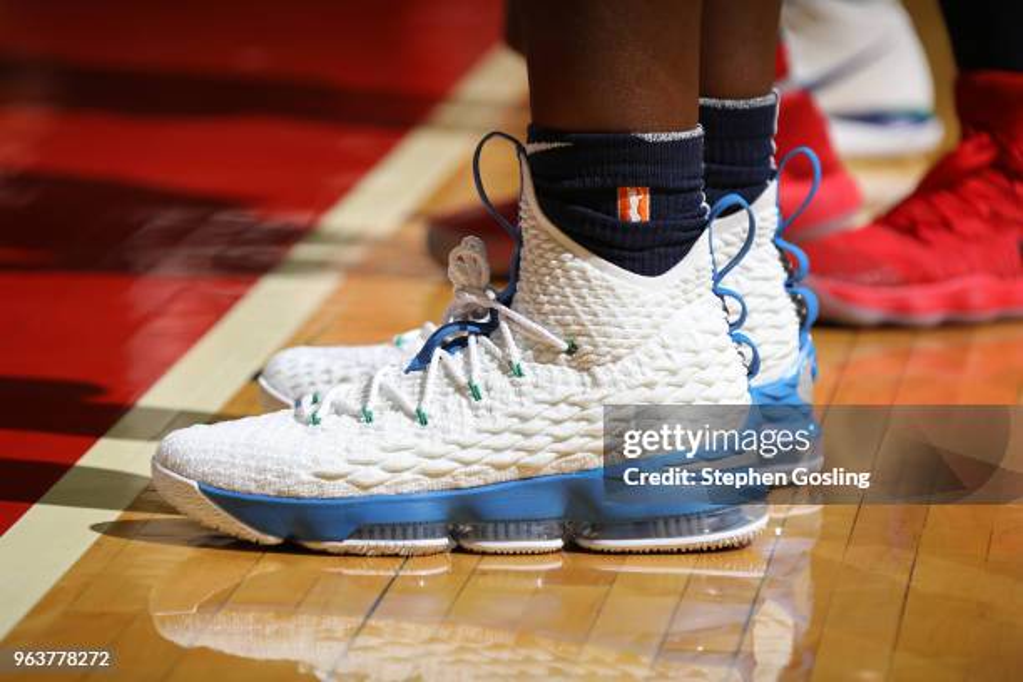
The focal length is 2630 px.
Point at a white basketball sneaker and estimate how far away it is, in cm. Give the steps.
Pixel: (488, 423)
Edges: (173, 503), (739, 353)
Apparent size = √((739 − 173)² + (503 − 353)²) = 586 px
Real size ≈ 28.9 cm
Depth = focal length × real size / apparent size = 2630 × 28.9 / 586 = 129.7 cm
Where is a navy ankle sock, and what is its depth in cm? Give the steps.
Pixel: (622, 193)
Edges: (529, 159), (706, 223)
Apparent size = √((706 − 529)² + (223 − 159)²) = 188 px
Real size ≈ 9.1 cm
Depth = focal length × real size / apparent size = 2630 × 9.1 / 188 = 127.3 cm
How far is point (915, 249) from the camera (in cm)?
171.4
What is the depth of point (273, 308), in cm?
174.4
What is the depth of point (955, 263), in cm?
170.4
